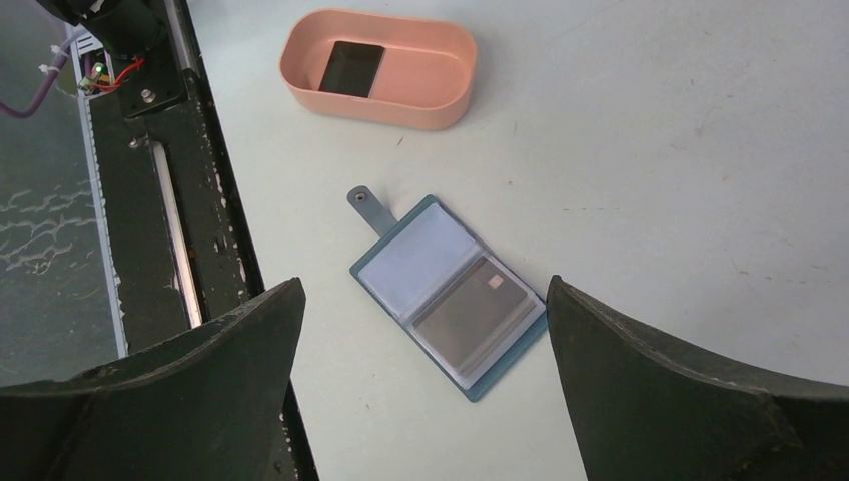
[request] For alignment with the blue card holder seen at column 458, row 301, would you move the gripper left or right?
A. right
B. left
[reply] A
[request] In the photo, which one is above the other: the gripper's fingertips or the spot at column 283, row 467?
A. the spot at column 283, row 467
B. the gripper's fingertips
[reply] B
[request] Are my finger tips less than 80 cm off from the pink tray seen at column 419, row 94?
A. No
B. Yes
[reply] B
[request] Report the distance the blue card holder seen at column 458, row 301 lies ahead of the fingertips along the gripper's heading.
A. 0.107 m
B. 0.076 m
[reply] A
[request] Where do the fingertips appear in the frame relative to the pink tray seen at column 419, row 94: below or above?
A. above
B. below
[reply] B
